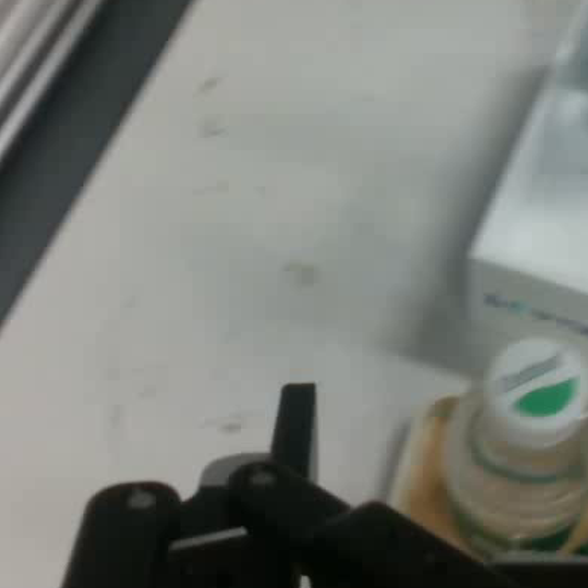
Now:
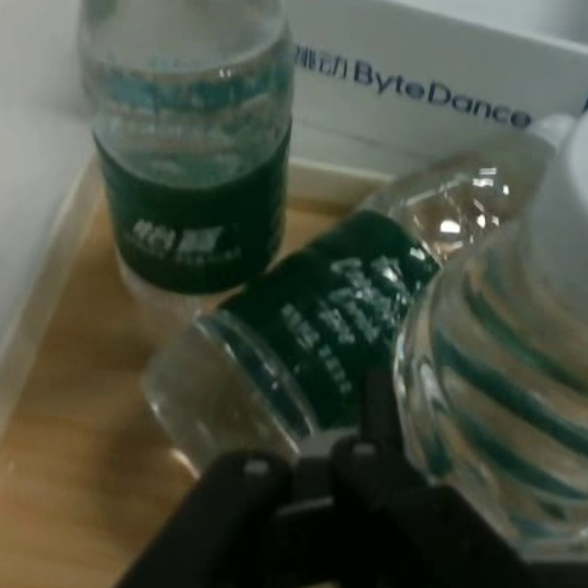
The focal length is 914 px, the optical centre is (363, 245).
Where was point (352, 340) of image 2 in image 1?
out of view
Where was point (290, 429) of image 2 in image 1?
out of view
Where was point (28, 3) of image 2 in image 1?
[362, 244]
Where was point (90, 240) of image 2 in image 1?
[424, 474]
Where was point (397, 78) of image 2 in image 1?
out of view
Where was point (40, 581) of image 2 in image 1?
out of view
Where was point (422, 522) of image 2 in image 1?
on the gripper
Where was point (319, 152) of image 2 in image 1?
out of view
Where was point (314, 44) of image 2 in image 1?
out of view
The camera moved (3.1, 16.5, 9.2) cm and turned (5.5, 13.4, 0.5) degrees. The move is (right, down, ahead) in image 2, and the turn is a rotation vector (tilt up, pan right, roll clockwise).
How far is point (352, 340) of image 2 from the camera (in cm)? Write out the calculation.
Match in image 1: out of view, so can't triangulate
Estimated depth ≈ 28.0 cm
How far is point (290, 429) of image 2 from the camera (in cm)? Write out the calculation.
Match in image 1: out of view, so can't triangulate
Estimated depth ≈ 27.5 cm
